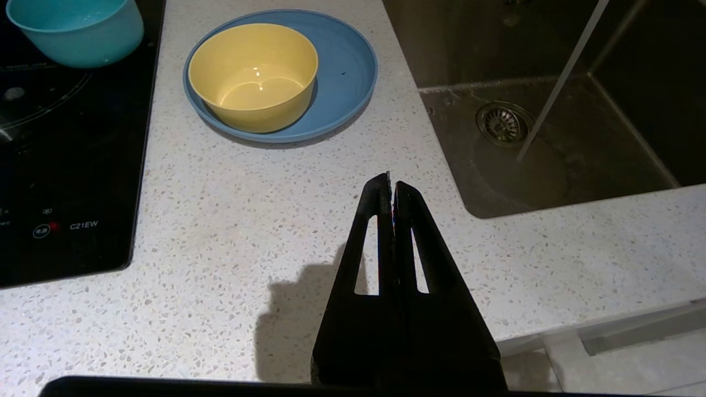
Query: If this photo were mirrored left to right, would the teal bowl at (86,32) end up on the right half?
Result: yes
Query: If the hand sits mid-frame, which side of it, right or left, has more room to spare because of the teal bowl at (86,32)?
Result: right
